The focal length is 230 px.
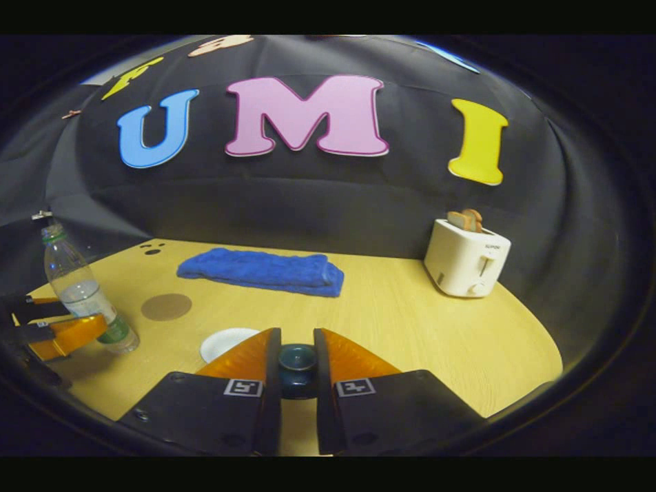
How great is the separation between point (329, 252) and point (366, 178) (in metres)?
0.256

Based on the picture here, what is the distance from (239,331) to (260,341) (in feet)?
0.472

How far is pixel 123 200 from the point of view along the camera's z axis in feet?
1.803

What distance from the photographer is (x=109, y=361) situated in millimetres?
152

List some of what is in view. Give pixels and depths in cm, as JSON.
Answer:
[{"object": "blue towel", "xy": [260, 269], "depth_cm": 46.4}, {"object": "dark teacup lid", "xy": [297, 360], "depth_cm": 10.6}, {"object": "table", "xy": [405, 329], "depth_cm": 32.6}]

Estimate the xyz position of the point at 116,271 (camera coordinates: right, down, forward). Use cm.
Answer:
(-57.5, 6.1, 41.6)

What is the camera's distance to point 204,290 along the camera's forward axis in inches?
15.50

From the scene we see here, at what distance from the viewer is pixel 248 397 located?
5.6cm

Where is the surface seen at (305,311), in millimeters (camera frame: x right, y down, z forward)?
(-35, 123, 363)

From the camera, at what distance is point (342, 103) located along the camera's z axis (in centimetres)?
42.9

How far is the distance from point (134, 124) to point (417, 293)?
95.7 cm

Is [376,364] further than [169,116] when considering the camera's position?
No

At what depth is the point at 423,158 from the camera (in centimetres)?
48.1

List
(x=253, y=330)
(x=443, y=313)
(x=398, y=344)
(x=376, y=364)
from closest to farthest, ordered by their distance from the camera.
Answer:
(x=376, y=364) < (x=253, y=330) < (x=398, y=344) < (x=443, y=313)

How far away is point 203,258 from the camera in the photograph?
0.485 meters

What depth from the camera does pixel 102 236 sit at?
1.947 ft

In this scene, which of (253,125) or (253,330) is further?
(253,125)

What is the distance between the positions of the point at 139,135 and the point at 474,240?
36.05 inches
